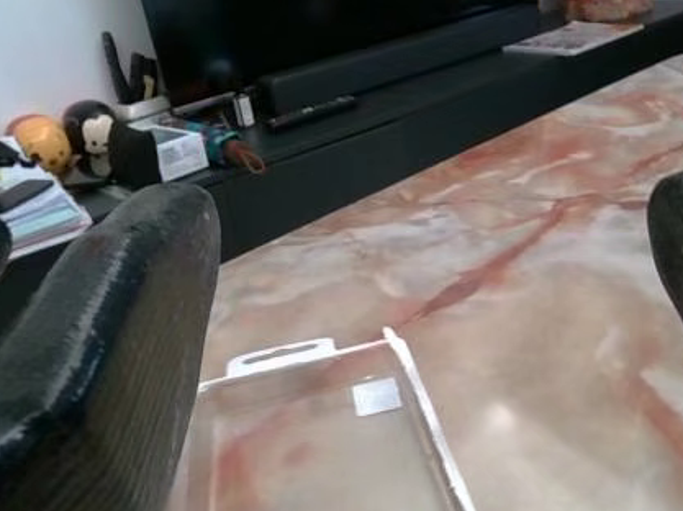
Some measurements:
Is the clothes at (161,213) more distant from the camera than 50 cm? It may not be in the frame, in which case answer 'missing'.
missing
From this vantage point, how far off is the tray at (320,488) in cm? It may not be in the frame, in which case answer 'missing'.
23.9 cm
Please identify which of the surface at (236,330) and the surface at (192,115) is nearest the camera.
The surface at (236,330)
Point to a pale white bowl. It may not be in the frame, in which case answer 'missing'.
missing
